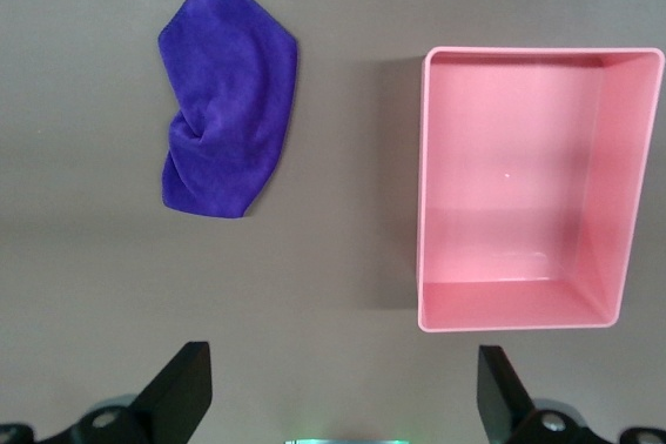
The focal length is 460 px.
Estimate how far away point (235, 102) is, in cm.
52.5
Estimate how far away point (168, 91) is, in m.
0.540
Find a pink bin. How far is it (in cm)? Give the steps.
Position in the image: (536, 134)
Edges: (420, 186), (639, 192)
Size in pixels = √((639 - 420)² + (192 - 186)²) = 219 px
Physical size ≈ 24.8 cm
Distance from the camera = focal length × physical size / size in pixels = 460 × 24.8 / 219 = 52.1 cm
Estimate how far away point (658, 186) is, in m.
0.596
